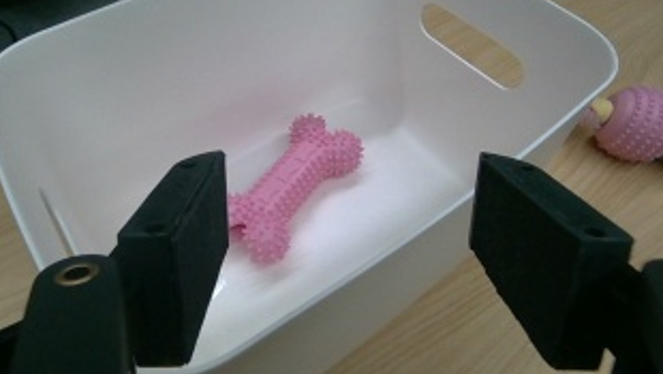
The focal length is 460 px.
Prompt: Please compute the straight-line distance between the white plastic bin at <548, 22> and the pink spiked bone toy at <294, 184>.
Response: I'd say 17.2 centimetres.

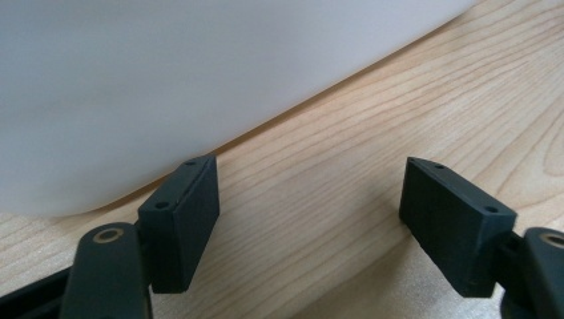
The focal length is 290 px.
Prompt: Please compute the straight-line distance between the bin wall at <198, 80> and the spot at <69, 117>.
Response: I'd say 3.3 centimetres.

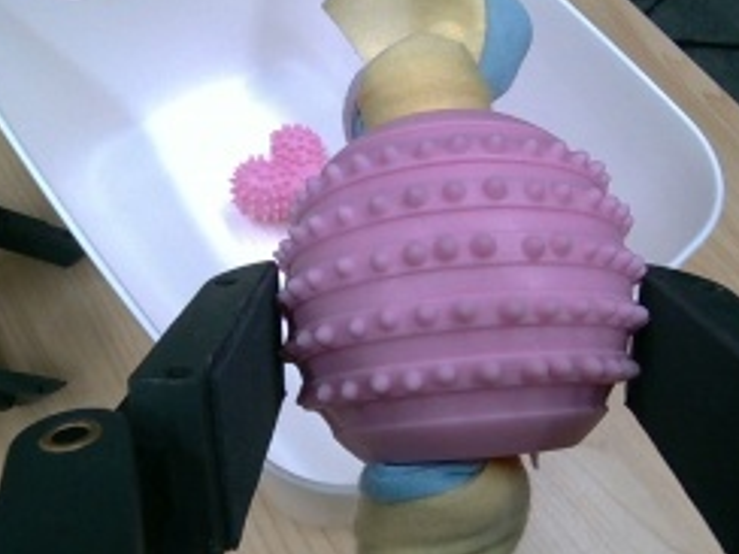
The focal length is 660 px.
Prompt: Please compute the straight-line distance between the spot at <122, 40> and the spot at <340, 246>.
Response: I'd say 29.1 centimetres.

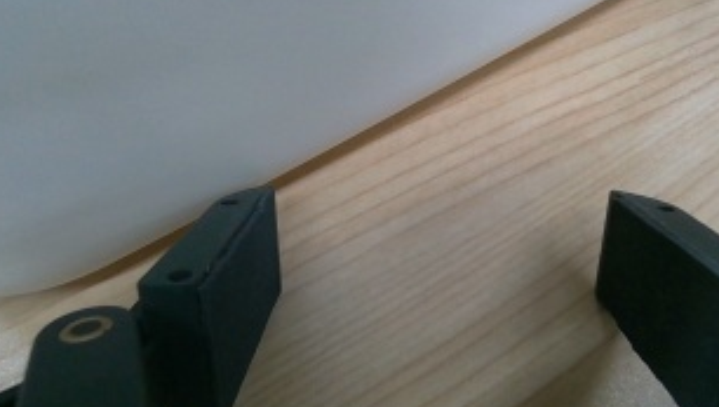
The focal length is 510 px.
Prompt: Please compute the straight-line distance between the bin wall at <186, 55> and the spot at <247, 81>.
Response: I'd say 1.2 centimetres.

